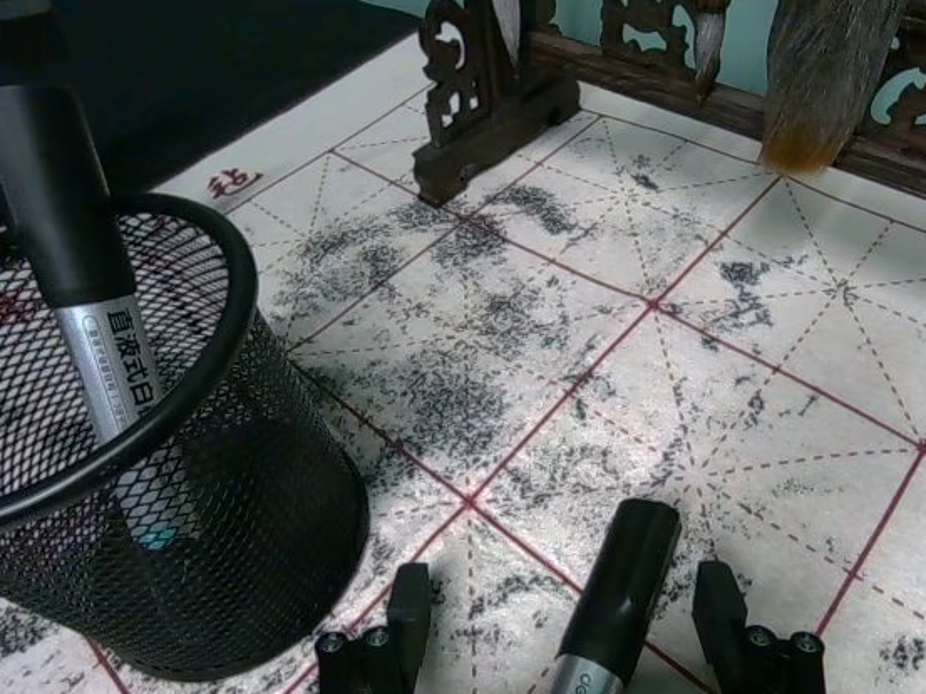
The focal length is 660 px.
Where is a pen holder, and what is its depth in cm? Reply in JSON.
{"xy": [231, 466], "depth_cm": 13.7}
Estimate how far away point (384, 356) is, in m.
0.24
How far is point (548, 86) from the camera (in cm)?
30.8
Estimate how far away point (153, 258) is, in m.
0.16
